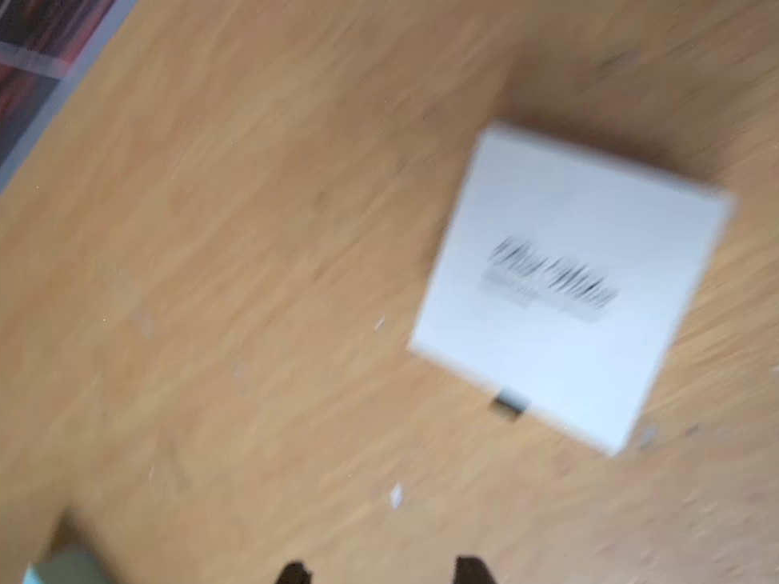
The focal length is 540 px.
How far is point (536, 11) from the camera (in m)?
0.22
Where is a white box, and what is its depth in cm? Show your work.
Position in the image: (580, 239)
Opposite edges: (449, 227), (677, 328)
Span in pixels = √((677 − 449)² + (328 − 227)²) = 249 px
True span ≈ 7.8 cm
Distance from the camera = focal length × true span ÷ span in pixels = 540 × 7.8 ÷ 249 = 16.9 cm
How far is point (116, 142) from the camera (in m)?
0.34
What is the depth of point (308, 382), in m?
0.27
